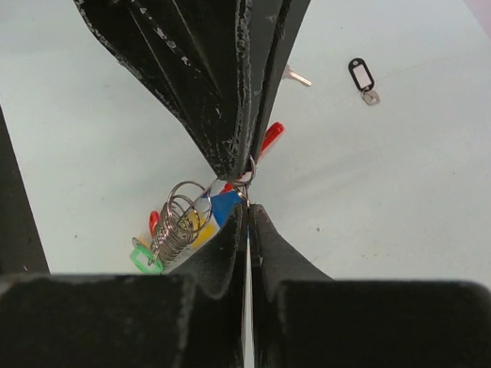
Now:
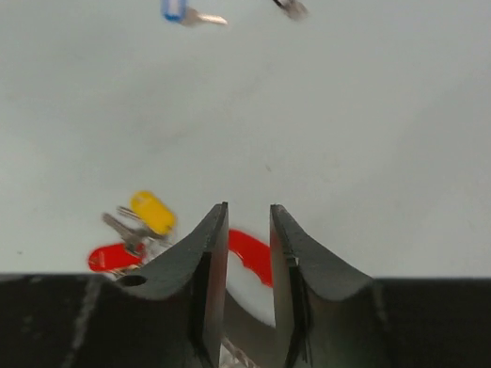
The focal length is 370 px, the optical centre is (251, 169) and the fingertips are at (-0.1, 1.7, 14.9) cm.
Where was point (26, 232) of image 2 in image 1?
[88, 219]
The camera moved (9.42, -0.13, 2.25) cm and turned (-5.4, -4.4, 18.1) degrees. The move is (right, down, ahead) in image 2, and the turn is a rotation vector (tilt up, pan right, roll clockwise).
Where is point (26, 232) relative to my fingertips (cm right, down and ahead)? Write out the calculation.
Same point in image 1: (88, 219)
Lens distortion: small
Without the rotation = (88, 219) rotated by (5.4, 4.4, -18.1) degrees = (139, 225)
Parallax in x = 139 - 26 = 113 px
Pixels from centre = 139 - 251 = -112 px
Depth = (focal length · move right - pixels from centre · move ahead) / parallax = (370 · 9.42 - (-112) · 2.25) / 113 = (3485.4 - (-252)) / 113 = 3737.4 / 113 = 33.1 cm
Right of the camera ≈ -20.4 cm
Down from the camera ≈ 5.6 cm
Offset = (right, down, depth) - fingertips = (-20.4, 5.6, 33.1) - (-0.1, 1.7, 14.9) = (-20.3, 3.9, 18.2) cm
Is that point where the fingertips would close? no
